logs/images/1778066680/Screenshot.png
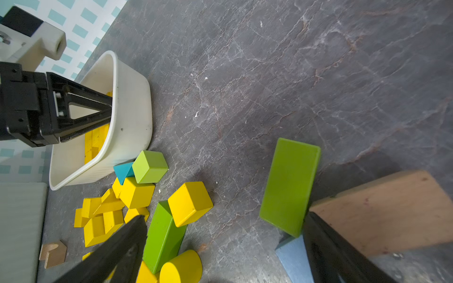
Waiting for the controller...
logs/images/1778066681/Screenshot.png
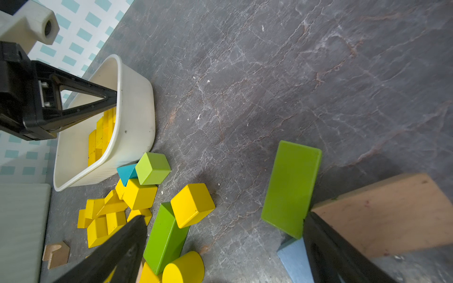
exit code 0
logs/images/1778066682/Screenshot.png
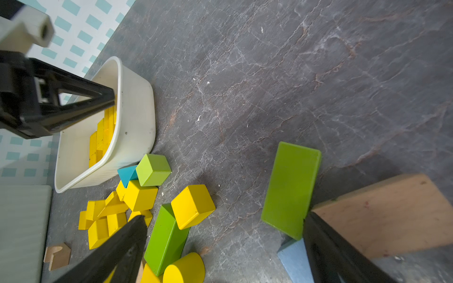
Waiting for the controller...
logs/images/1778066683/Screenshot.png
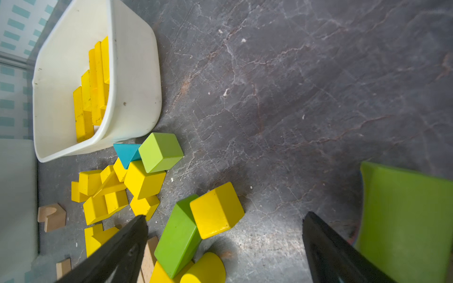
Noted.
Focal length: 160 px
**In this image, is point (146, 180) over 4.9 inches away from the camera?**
yep

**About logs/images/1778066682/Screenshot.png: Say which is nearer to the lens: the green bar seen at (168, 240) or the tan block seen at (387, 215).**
Going with the tan block.

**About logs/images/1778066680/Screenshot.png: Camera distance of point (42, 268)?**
Approximately 16.5 inches.

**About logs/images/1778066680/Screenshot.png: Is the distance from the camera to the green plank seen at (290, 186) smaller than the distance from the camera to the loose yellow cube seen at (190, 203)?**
yep

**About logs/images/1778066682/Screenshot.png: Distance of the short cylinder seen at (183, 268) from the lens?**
6.1 inches from the camera.

